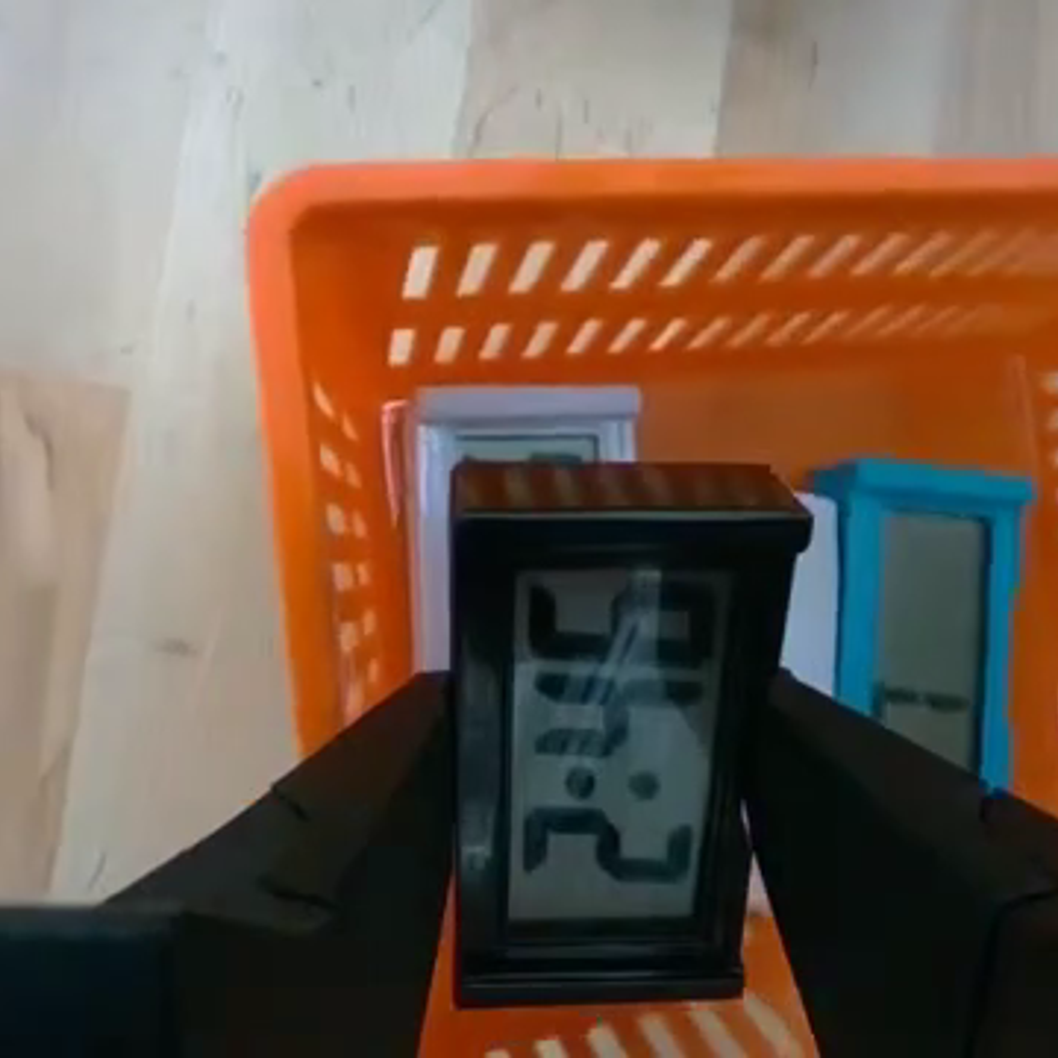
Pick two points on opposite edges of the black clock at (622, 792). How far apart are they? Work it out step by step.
Physical size: about 5.7 cm
Endpoints: (618, 1001), (630, 466)
Apparent size = sqrt((630 - 618)^2 + (1001 - 466)^2) = 535 px
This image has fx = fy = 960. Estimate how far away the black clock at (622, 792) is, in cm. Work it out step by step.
Distance from the camera = focal length * physical size / apparent size = 960 * 5.7 / 535 = 10.2 cm
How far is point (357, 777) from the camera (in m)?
0.076
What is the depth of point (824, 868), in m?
0.082
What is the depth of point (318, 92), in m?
0.152
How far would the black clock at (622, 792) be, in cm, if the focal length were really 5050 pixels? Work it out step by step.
Distance from the camera = focal length * physical size / apparent size = 5050 * 5.7 / 535 = 53.8 cm
